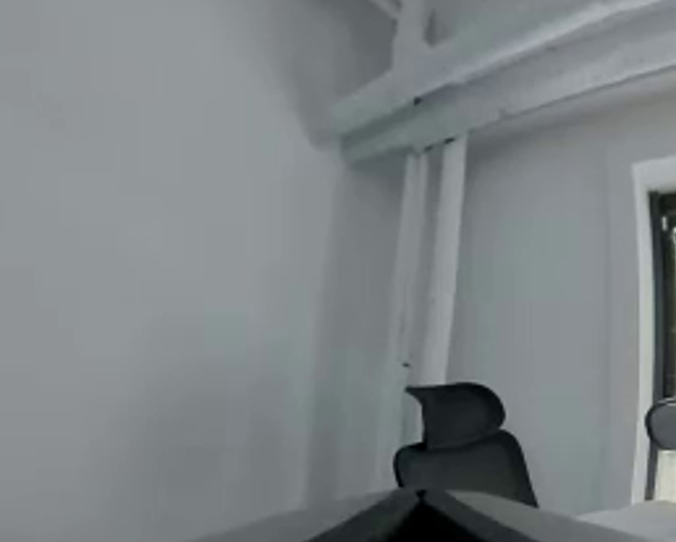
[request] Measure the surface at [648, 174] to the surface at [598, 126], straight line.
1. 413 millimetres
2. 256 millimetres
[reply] 2
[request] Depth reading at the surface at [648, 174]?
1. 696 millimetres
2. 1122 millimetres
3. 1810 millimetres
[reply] 2
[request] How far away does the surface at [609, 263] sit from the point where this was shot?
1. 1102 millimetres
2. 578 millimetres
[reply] 1
